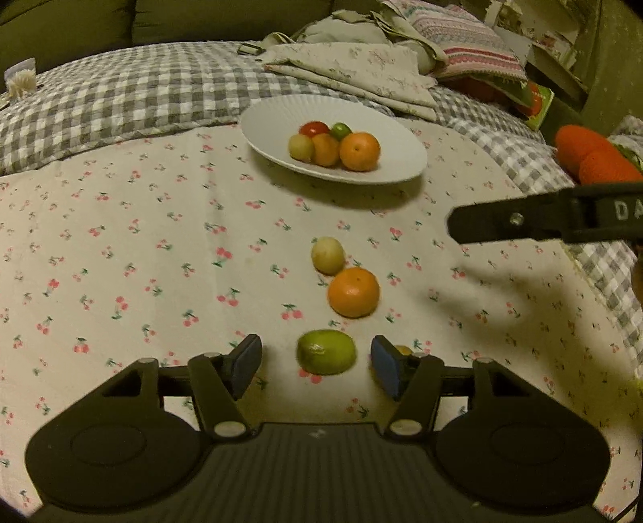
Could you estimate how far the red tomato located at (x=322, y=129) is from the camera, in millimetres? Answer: 310 mm
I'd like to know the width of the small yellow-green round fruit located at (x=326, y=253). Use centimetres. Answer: 2.5 cm
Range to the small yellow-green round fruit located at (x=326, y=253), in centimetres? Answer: 21.4 cm
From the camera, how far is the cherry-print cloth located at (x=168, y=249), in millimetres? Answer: 208 mm
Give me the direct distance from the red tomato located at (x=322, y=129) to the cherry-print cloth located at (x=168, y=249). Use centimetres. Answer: 21.2 cm
